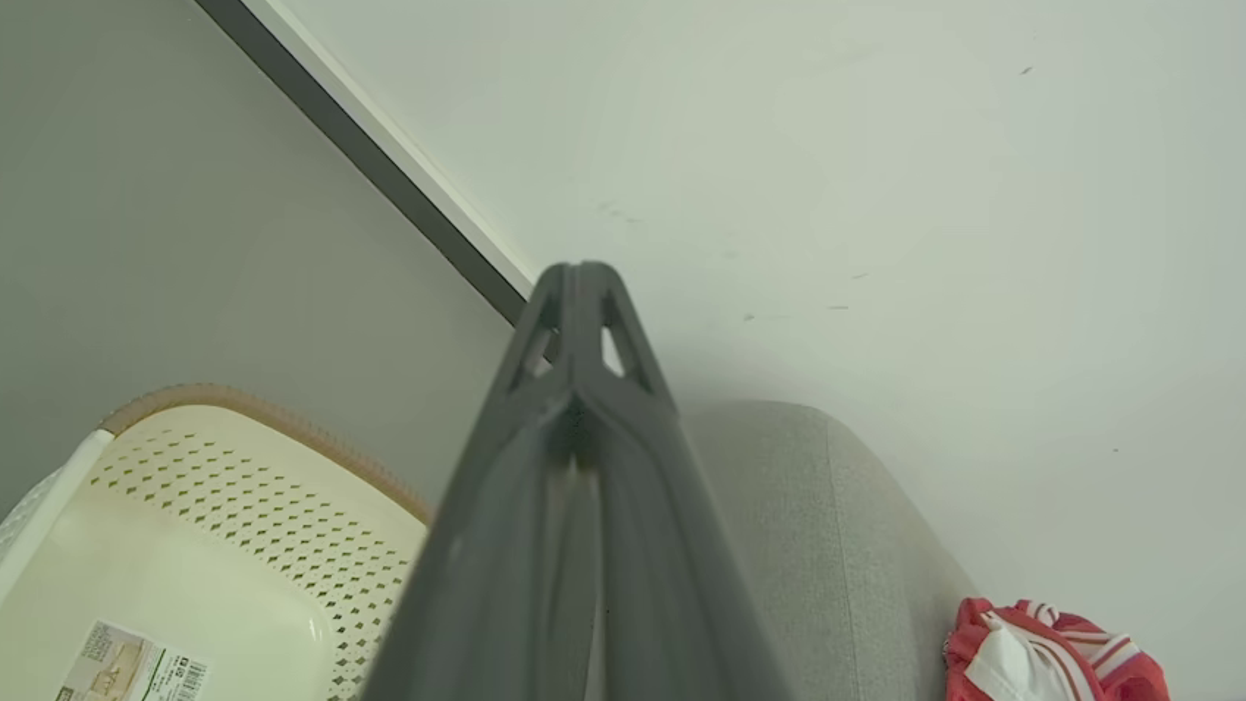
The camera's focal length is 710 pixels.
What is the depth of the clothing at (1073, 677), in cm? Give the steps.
Real size: about 15.6 cm
Opposite edges: (945, 677), (1164, 677)
Size in pixels = 1164 - 945 = 219 px
Depth = focal length * real size / size in pixels = 710 * 15.6 / 219 = 50.6 cm
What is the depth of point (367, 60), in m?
0.665
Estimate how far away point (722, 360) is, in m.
0.836
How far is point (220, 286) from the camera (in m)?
0.574
